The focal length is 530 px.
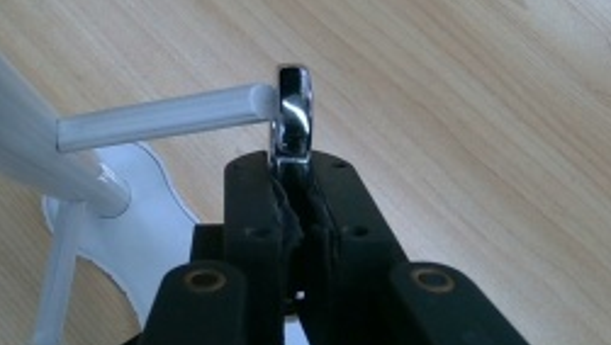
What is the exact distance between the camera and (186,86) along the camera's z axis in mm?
260

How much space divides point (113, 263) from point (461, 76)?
0.198 metres

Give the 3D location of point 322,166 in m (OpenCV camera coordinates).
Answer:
(0.003, -0.001, 0.109)

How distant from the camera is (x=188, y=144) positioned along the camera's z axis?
256mm

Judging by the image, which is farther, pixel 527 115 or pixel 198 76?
pixel 527 115

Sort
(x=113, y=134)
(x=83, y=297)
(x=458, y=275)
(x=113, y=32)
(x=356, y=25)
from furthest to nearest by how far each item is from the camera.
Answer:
(x=356, y=25) → (x=113, y=32) → (x=83, y=297) → (x=113, y=134) → (x=458, y=275)

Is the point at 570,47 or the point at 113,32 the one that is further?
the point at 570,47

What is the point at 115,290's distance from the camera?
9.40 inches

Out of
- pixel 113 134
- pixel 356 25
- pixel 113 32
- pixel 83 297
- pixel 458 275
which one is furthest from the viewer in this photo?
pixel 356 25

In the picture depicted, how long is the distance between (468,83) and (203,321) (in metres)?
0.252

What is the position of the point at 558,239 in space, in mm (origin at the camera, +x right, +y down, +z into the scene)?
(126, 33, 283)

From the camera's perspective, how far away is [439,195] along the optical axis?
276 mm

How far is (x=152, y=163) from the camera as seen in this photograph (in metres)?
0.239

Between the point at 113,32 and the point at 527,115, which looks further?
the point at 527,115

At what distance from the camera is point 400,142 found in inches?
10.86

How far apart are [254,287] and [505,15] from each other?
0.266 metres

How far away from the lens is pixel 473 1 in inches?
11.58

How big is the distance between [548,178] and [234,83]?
0.550 feet

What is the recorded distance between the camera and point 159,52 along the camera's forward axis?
260 millimetres

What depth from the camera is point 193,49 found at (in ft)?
0.863

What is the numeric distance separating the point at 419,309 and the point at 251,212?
3.2 centimetres

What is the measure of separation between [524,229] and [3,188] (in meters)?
0.257

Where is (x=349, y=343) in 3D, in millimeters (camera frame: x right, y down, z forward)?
(6, 26, 81)
